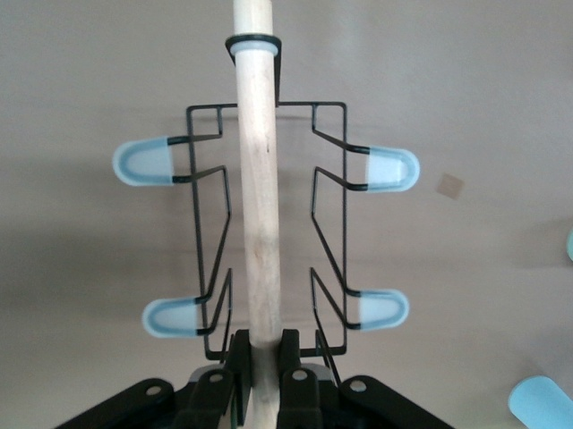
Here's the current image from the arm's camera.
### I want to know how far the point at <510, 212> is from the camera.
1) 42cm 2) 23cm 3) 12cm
1) 42cm

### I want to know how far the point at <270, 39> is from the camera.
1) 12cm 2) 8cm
1) 12cm

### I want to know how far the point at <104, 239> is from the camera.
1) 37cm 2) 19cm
1) 37cm

